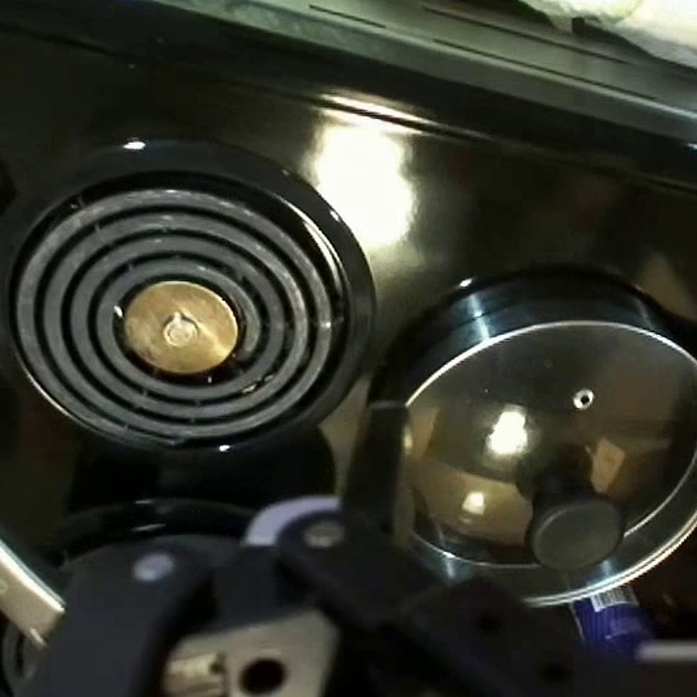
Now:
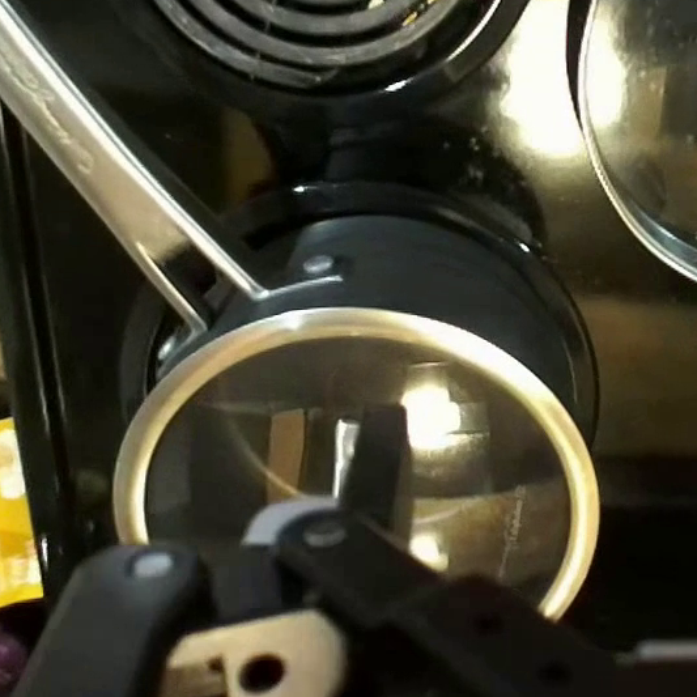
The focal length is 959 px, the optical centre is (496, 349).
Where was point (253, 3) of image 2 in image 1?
[127, 394]
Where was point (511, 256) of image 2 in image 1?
hidden
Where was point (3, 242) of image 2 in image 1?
out of view
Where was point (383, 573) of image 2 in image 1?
on the gripper
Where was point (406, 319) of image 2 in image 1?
hidden
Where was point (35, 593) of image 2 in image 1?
out of view
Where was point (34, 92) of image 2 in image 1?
out of view
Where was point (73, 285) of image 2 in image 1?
out of view
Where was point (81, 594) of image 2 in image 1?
on the gripper
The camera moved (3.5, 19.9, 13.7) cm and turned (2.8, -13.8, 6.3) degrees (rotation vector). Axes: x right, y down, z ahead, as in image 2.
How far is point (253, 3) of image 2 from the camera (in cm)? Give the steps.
Same point in image 1: (127, 394)
Lens distortion: small
With the camera's turn undone = (127, 394) rotated by (-2.8, 13.8, -6.3) degrees = (382, 463)
Shift in y = 463 - 3 = 460 px
Pixels from centre = 463 - 349 = 114 px
Depth = (focal length * move down - pixels from centre * move ahead) / shift = (959 * 19.9 - 114 * 13.7) / 460 = (19084.1 - 1561.8) / 460 = 17522.3 / 460 = 38.1 cm
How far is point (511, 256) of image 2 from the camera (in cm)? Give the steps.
Same point in image 1: hidden, so can't triangulate
Depth by eye: about 42.6 cm
